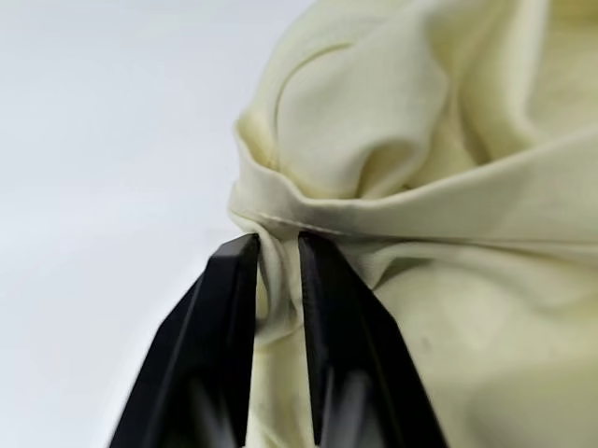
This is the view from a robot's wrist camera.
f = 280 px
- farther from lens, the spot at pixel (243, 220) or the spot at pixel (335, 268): the spot at pixel (243, 220)
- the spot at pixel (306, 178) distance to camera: 8 cm
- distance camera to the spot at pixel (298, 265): 9 cm
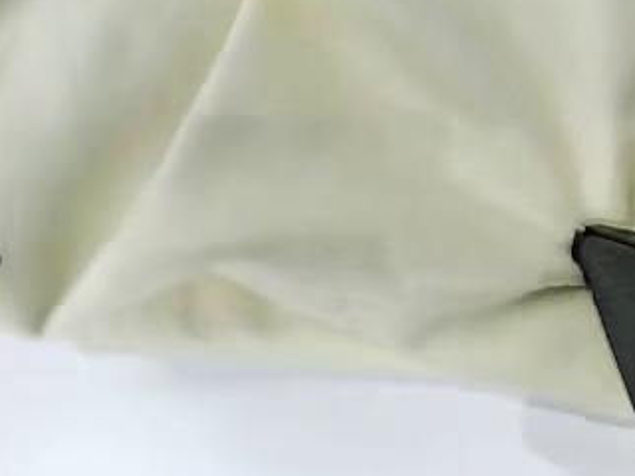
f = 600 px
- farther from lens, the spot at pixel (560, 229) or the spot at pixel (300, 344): the spot at pixel (300, 344)
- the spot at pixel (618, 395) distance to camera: 10 cm
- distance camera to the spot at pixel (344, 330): 11 cm
